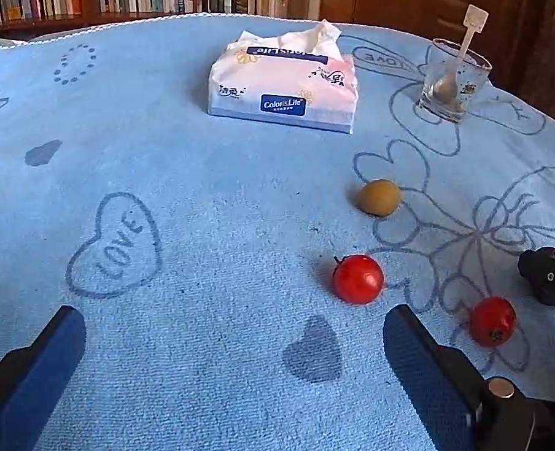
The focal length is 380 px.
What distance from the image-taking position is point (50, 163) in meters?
0.252

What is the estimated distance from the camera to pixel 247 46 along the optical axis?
31.6cm

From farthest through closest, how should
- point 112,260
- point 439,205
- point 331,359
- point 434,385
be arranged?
1. point 439,205
2. point 112,260
3. point 331,359
4. point 434,385

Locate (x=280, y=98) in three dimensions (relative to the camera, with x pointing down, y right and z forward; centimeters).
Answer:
(-10.5, 0.4, 30.1)

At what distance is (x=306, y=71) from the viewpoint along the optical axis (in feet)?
0.975

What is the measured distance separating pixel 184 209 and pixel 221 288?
0.212 feet

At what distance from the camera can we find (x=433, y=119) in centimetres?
36.1

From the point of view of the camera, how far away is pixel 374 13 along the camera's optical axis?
1193 mm

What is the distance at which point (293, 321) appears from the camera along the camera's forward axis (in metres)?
0.196

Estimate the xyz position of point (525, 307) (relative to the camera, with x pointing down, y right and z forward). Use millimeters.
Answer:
(58, 171, 214)

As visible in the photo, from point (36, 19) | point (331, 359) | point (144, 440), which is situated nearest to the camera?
point (144, 440)

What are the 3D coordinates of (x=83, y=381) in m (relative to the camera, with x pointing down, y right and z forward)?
(0.077, -0.090, 0.153)

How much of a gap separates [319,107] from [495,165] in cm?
18.5

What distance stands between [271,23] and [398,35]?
0.202 m

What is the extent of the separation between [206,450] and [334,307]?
10.2 cm

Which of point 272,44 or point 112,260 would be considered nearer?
point 112,260

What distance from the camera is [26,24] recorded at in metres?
1.239

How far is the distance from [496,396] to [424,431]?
0.113 meters

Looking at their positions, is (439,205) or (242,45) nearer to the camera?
(439,205)

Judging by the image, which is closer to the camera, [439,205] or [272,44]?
[439,205]

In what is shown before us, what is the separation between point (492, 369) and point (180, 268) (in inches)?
7.58

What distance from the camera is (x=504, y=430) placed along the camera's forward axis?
59mm

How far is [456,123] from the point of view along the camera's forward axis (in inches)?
14.42
